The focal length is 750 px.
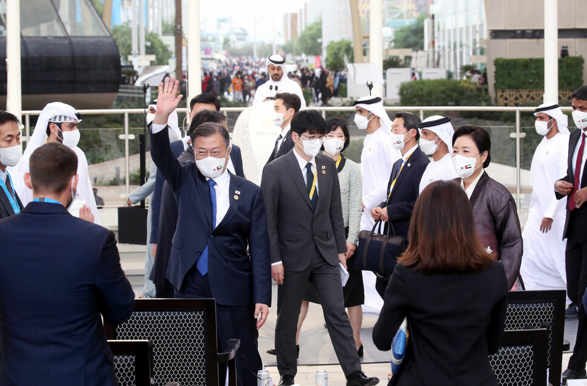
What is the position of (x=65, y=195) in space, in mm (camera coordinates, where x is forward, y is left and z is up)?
(2938, 893, -9)

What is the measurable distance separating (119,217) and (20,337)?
5.46m

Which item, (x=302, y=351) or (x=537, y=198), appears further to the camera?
(x=537, y=198)

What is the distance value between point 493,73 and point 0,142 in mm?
26681

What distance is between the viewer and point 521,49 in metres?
29.0

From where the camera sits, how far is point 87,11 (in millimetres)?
18266

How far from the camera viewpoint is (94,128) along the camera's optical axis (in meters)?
10.0

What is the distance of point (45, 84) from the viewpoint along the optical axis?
17109mm

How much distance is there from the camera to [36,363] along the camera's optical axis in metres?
2.80

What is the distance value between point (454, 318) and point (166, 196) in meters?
2.35

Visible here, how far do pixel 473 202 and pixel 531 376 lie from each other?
1168mm

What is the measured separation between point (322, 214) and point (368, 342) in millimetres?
1904

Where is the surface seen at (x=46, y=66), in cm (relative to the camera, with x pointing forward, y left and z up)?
(1702, 560, 287)

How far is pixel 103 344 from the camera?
296 cm

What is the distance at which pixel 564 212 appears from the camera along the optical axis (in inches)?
299

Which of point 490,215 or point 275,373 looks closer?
point 490,215

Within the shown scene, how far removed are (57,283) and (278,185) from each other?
2550 mm

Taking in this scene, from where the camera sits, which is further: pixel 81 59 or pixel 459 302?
pixel 81 59

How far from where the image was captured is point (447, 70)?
4728 cm

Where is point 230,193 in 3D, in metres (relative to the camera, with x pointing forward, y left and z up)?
(4.32, 0.36, 0.00)

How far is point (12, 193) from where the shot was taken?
14.3 ft

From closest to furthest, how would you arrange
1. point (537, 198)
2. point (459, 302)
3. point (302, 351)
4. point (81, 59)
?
point (459, 302), point (302, 351), point (537, 198), point (81, 59)

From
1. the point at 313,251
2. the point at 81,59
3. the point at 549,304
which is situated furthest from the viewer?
the point at 81,59
